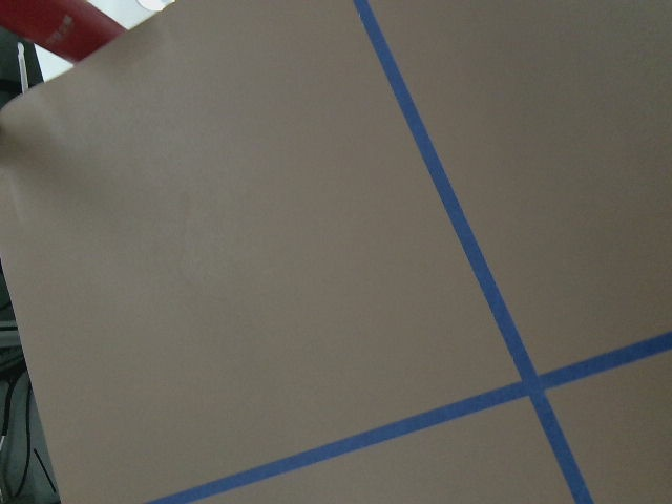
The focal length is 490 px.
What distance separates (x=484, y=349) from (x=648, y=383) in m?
0.099

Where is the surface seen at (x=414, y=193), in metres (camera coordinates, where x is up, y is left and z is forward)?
(0.044, -0.057, 0.353)

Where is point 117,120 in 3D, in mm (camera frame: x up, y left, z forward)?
(121, 198, 441)

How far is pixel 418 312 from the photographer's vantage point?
13.64 inches

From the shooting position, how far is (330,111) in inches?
14.87

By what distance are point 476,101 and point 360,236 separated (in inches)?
4.97

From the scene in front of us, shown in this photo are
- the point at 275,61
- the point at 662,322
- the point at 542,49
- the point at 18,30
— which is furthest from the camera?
the point at 18,30

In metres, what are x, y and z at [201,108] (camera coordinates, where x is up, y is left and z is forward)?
(0.124, 0.115, 0.414)

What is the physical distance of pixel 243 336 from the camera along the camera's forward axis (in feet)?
1.269

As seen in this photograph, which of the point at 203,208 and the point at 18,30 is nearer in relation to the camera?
the point at 203,208

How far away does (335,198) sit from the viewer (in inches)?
14.62

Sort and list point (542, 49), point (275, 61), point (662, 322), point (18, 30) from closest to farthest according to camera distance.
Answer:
point (662, 322) → point (542, 49) → point (275, 61) → point (18, 30)

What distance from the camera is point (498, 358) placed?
328 mm

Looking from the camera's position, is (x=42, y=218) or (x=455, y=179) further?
(x=42, y=218)

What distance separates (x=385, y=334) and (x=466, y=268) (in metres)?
0.074

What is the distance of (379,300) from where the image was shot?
1.166ft

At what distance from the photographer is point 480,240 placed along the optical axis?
33.7 centimetres

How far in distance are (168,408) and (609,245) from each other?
35.3 centimetres

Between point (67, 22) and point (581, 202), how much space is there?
0.468m

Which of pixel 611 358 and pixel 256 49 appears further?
pixel 256 49

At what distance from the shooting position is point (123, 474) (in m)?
0.411

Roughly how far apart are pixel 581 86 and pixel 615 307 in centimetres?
14.7

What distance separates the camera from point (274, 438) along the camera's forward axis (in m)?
0.373
